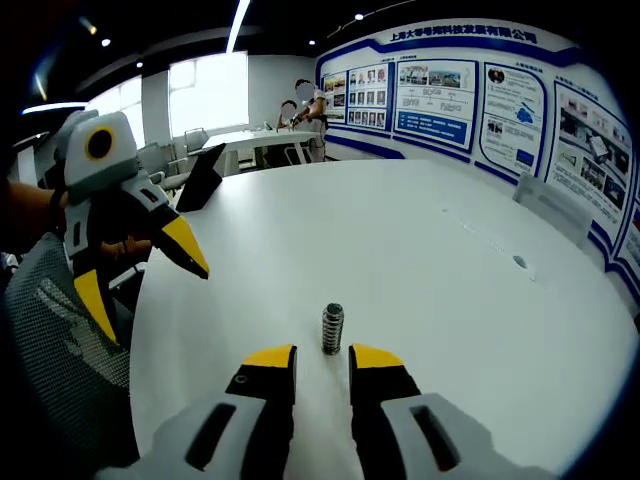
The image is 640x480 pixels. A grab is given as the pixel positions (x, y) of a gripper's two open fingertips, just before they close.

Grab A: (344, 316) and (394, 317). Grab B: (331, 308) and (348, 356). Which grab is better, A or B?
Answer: B

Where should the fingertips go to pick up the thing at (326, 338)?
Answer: [[303, 331], [358, 332]]

